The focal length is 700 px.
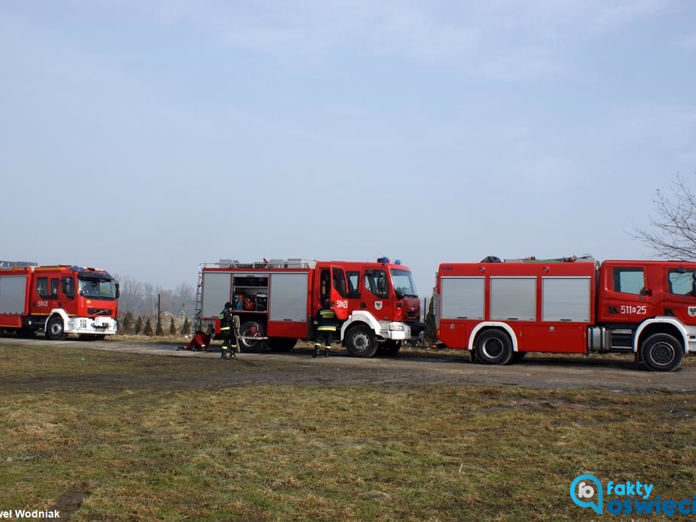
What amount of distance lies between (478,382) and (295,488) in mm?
8096

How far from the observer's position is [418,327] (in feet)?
67.4

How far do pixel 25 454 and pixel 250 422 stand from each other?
8.95 feet

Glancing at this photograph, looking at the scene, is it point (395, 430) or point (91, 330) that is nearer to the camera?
point (395, 430)

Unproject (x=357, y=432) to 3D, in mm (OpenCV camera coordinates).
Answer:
(111, 2030, 8326)

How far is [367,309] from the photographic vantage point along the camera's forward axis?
20.1 metres

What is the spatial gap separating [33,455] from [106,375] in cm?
737

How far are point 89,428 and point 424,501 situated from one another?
468 centimetres

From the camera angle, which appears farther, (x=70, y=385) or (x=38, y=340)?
(x=38, y=340)

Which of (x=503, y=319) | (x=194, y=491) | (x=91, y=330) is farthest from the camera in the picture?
(x=91, y=330)

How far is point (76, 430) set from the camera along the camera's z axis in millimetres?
8312

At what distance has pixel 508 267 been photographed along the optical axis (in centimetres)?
1815

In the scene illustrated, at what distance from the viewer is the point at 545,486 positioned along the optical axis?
6.04 metres

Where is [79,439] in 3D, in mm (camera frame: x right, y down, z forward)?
(-3016, 1999, 7868)

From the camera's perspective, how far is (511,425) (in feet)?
28.6

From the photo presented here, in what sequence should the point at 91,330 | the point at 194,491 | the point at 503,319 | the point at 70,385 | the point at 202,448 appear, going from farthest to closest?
the point at 91,330 > the point at 503,319 > the point at 70,385 > the point at 202,448 > the point at 194,491

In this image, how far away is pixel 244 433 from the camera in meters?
8.22

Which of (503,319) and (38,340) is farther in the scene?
(38,340)

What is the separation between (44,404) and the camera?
998 centimetres

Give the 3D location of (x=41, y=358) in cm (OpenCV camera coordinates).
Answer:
(-778, 249, 1782)

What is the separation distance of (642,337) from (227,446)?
12315 millimetres

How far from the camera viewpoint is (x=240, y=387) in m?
12.5

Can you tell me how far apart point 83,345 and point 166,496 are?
1955cm
